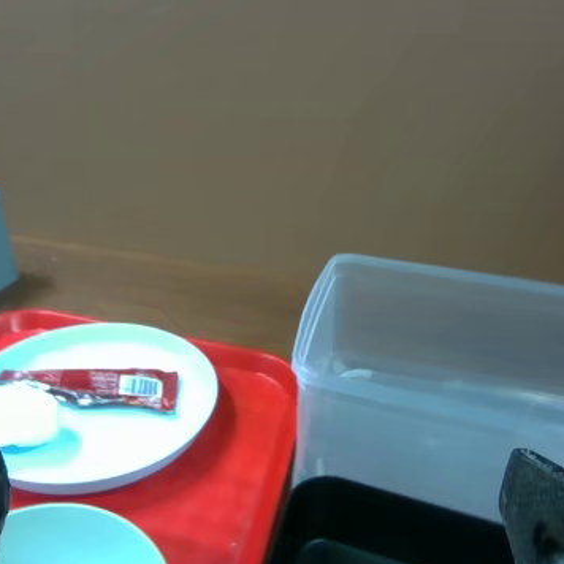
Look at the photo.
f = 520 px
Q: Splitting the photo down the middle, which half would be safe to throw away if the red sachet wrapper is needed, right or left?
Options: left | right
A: right
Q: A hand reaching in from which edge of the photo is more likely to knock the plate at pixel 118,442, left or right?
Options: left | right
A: left
